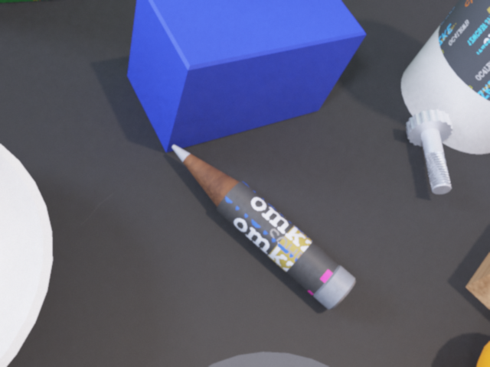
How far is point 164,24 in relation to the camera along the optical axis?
0.679 ft

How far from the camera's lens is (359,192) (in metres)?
0.267

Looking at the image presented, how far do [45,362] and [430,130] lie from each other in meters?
0.220

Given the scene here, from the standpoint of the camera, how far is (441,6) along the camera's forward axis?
0.378 metres

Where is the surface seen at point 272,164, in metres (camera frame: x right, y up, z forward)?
(0.014, 0.010, 0.261)

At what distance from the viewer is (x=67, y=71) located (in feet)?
0.838

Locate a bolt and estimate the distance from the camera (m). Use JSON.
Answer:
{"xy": [430, 138], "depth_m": 0.280}

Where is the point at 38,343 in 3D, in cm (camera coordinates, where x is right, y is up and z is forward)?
(-7.6, -5.9, 18.9)

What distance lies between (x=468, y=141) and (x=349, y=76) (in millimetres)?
79

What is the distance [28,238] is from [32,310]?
3.1cm

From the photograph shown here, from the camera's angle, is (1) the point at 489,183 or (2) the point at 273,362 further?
(1) the point at 489,183

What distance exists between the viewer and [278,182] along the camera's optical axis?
0.256m

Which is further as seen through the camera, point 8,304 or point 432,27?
point 432,27

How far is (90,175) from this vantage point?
0.230 m

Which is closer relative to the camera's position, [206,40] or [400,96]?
[206,40]

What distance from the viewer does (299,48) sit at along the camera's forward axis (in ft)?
0.733

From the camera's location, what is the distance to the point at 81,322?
0.647ft

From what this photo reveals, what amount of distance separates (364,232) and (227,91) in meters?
0.098
